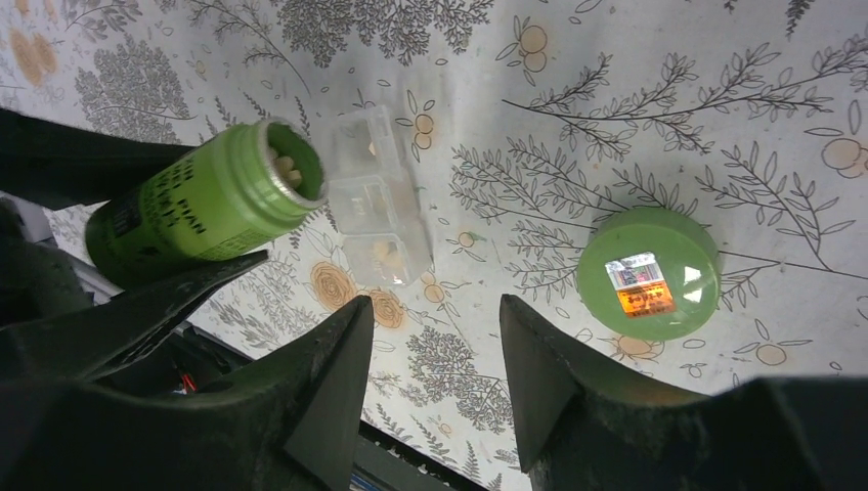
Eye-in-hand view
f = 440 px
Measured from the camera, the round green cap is 16.1 cm away.
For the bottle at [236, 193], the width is 4.5 cm.
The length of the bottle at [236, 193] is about 10.9 cm.
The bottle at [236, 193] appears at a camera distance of 16.9 cm.
